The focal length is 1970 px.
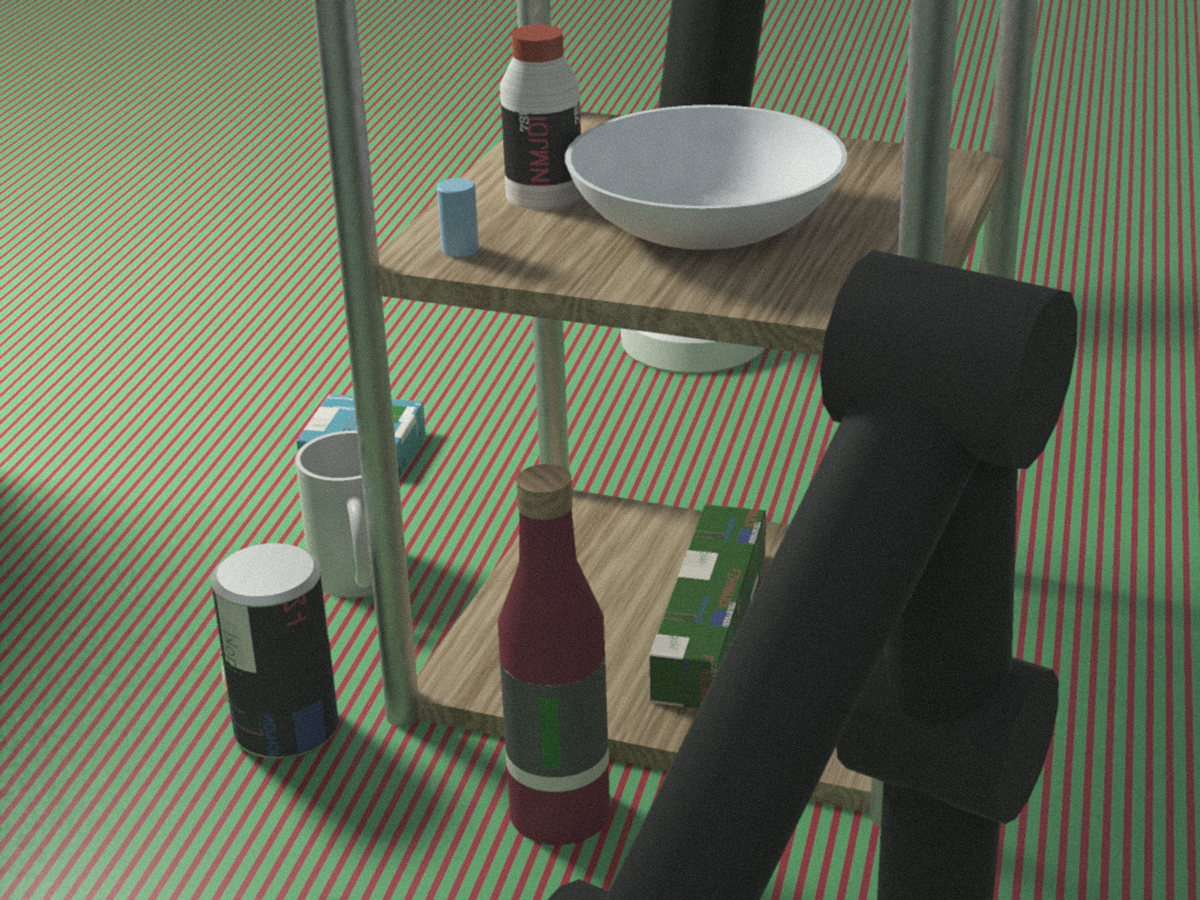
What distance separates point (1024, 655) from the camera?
1299mm

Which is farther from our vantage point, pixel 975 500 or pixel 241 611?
pixel 241 611

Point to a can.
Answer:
[275,650]

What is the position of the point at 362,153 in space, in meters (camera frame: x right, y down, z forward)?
(-0.128, -0.160, 1.064)

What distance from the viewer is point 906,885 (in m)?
0.949

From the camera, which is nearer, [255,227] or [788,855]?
[788,855]

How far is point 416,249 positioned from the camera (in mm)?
1127

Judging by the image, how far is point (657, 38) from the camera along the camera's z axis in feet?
8.018

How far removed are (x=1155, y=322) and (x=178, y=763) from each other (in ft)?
3.108

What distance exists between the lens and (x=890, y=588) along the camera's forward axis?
0.787 m

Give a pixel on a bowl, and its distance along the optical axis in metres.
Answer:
(706, 173), 1.187 metres

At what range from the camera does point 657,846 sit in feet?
2.612

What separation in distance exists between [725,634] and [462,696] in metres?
0.172

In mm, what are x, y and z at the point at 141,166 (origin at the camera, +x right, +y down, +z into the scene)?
(-492, -304, 2114)

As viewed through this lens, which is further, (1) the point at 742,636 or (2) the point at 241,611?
(2) the point at 241,611

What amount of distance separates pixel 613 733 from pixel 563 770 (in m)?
0.097

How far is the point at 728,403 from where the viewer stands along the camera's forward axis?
161.3cm

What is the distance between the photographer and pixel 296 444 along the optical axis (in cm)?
157.4

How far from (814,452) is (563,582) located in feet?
1.656
